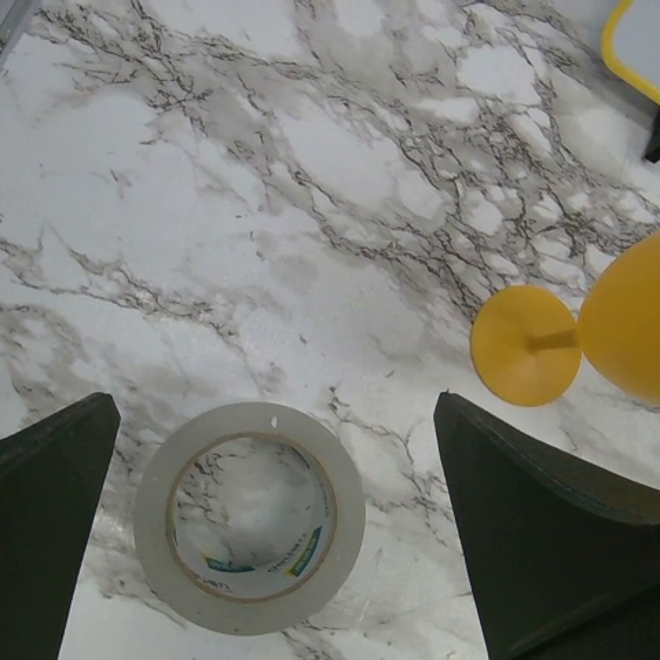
Question: How far sideways must you move the gripper to be aligned with the tape roll located at [272, 597], in metres? Reply in plain English.
Answer: I'd say 0.006 metres left.

Question: In which lateral direction, left or right, does the marble located at [202, 205] sit relative to the gripper? Reply in plain English.
Answer: Left, judging by the image.

Question: How far is the marble located at [202, 205] beyond where the jaws currently end, along the gripper axis, in metres? Reply in plain English.
Answer: Approx. 0.176 metres.

